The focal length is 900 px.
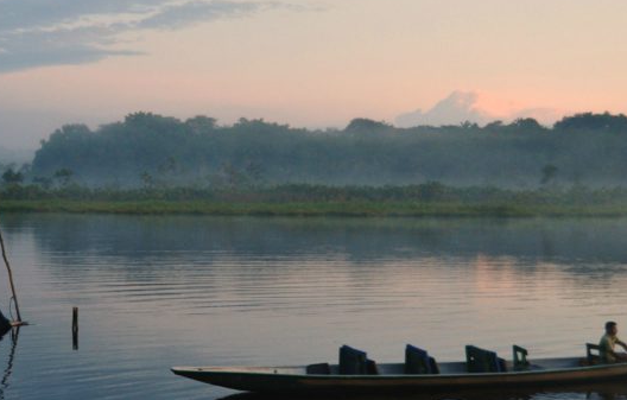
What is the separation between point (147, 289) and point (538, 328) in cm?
1995

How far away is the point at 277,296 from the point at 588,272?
23.5 metres

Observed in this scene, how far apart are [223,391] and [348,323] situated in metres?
13.0

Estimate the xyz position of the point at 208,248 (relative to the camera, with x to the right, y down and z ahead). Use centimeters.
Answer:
(-827, 384, 7069)

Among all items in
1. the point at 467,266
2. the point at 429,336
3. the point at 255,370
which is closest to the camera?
the point at 255,370

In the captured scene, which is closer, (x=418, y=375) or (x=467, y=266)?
(x=418, y=375)

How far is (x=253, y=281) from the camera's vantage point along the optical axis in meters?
49.4

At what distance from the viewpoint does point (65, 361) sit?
27.3 metres

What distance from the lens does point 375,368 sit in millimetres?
22512

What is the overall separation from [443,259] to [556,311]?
24.6m

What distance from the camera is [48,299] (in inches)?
1627

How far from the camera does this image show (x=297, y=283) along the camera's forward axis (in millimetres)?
48962

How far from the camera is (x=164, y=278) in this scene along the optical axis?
166ft

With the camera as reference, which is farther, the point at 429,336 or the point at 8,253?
the point at 8,253

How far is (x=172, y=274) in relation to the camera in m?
52.3

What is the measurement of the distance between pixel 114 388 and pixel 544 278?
117 ft

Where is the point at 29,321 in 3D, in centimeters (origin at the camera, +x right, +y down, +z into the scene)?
(-1118, 476, 3501)

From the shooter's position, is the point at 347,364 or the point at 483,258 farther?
the point at 483,258

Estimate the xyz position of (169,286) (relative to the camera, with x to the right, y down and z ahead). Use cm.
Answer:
(-751, 451, 4662)

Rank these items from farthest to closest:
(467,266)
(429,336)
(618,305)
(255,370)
(467,266) > (618,305) > (429,336) > (255,370)

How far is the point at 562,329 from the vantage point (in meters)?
35.1

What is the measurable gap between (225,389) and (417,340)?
1079 centimetres

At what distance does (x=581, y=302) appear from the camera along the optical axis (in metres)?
43.3
